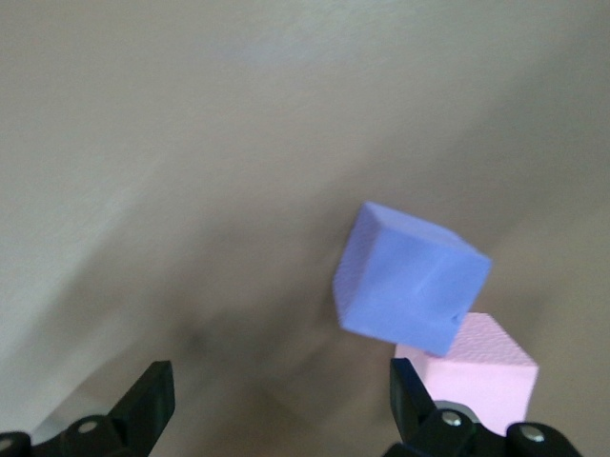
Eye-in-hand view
Operator: If horizontal pixel positions are counted from the image's left edge, is the pink cube @ (486, 373)'s value smaller or larger than the gripper's?
Robot: larger
Operator: Is there more horizontal room between the purple block @ (410, 280) and the left edge of the photo than between it and the right edge?
Robot: yes
